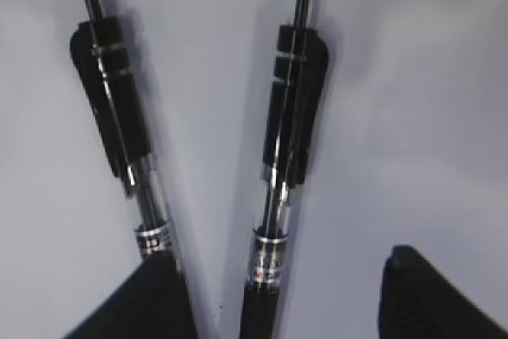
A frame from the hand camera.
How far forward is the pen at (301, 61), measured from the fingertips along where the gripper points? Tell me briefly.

Close to 6.6 centimetres.

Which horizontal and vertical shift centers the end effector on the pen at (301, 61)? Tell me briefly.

Slide 0.9 centimetres right and 2.4 centimetres up.

